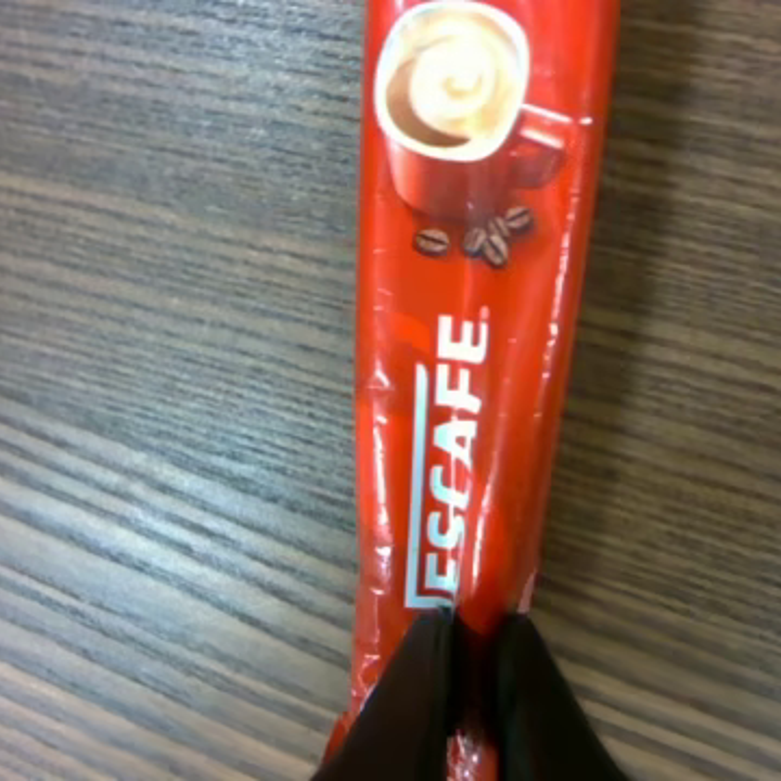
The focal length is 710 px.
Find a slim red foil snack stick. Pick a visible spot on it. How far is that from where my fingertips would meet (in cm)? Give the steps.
Where the fingertips would meet: at (473, 646), depth ≈ 9.5 cm
Slim red foil snack stick: at (489, 72), depth ≈ 7.6 cm
Ahead = object depth − fingertip depth = 7.6 − 9.5 = -1.9 cm
Right of the fingertips ≈ 0.2 cm
Down from the fingertips ≈ -6.9 cm
Straight-line distance = √(ahead² + right² + down²) = √((-1.9)² + 0.2² + (-6.9)²) = 7.2 cm
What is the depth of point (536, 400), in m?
0.08
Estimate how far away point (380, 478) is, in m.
0.09
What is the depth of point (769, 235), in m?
0.08
